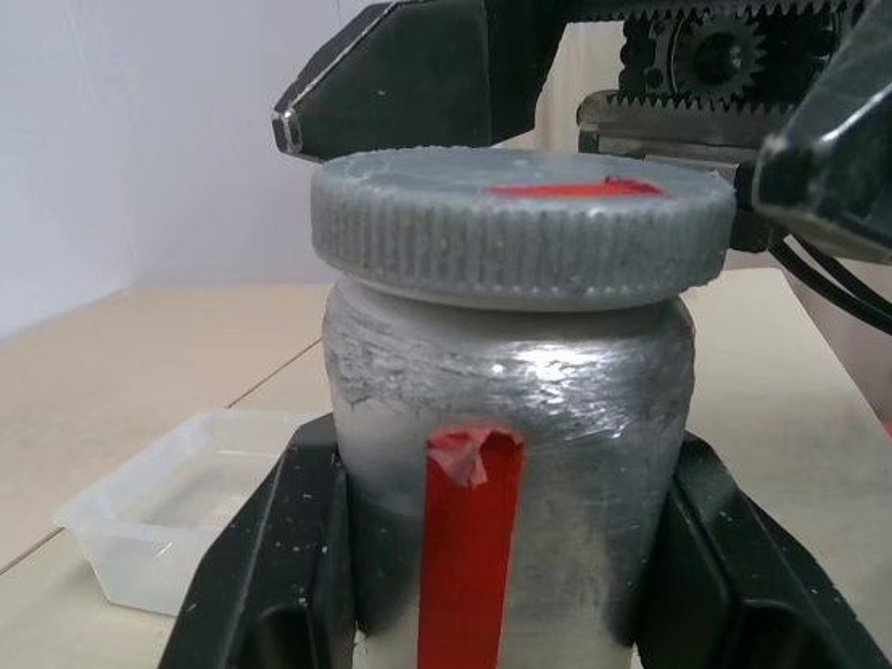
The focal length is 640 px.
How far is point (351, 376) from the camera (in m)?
0.07
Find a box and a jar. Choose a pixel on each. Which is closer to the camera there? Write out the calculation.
Box: pixel (187, 503), depth ≈ 31.6 cm
Jar: pixel (509, 486), depth ≈ 6.2 cm
Compare the depths: 6.2 < 31.6
Closer: jar
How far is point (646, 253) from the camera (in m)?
0.06
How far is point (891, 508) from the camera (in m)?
0.26
